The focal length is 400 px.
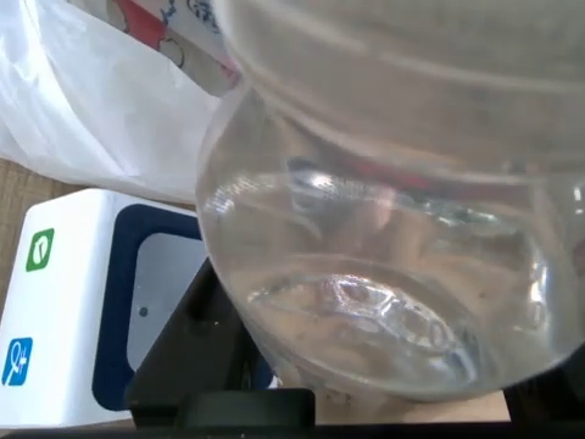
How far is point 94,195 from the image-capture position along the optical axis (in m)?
0.18

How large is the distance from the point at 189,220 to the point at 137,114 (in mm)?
61

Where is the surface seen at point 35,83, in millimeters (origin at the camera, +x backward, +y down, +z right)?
(-166, -54, -101)

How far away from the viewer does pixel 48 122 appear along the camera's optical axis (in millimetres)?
178

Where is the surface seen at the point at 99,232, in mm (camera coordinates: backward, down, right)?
(-179, 5, -82)

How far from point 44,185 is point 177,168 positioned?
0.07 metres

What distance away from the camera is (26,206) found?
0.21 m

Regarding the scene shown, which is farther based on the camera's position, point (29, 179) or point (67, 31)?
point (29, 179)

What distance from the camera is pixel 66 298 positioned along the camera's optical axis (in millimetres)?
166

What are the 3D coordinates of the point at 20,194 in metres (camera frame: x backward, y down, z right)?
(-0.208, -0.012, -0.134)

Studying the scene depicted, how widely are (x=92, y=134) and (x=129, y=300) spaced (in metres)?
0.07

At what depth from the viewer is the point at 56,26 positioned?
0.15m

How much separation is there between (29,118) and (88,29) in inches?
1.98

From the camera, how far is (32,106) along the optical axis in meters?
0.17

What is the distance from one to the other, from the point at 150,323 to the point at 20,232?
0.08 meters

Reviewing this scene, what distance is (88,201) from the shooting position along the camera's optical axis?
7.18 inches

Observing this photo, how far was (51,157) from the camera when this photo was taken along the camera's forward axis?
0.19m

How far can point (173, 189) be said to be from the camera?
0.692ft

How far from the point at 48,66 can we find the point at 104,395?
0.13 metres
